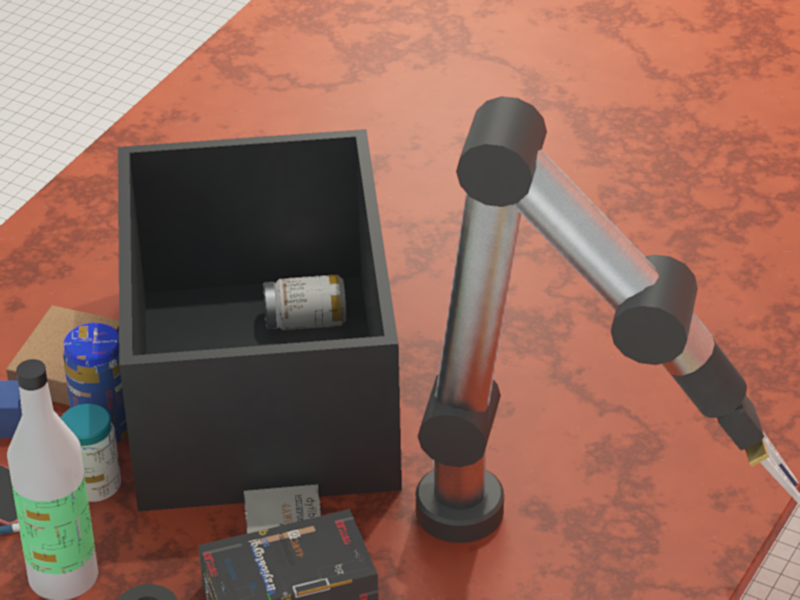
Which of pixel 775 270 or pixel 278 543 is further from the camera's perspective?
pixel 775 270

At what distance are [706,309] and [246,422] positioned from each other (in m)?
0.649

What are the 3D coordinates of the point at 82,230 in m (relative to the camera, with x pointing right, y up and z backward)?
(-0.412, 0.090, -3.055)

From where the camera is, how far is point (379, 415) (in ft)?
8.521

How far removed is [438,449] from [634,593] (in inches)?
10.41

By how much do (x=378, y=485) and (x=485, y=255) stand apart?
0.412 metres

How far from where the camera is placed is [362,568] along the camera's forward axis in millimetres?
2493

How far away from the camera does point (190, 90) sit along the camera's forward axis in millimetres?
3297

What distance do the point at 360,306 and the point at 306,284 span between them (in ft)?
0.309

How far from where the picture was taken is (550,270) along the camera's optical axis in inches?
117.09

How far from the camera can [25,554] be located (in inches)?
99.80

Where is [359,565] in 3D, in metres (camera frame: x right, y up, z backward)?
(-0.043, -0.282, -2.496)

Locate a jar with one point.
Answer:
[305,303]

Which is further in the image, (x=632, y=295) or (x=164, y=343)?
(x=164, y=343)

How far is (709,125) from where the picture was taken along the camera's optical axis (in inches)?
126.37

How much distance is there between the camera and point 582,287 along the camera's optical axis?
9.669ft

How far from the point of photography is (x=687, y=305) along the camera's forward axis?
2312 mm

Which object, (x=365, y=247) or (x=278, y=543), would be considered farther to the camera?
(x=365, y=247)
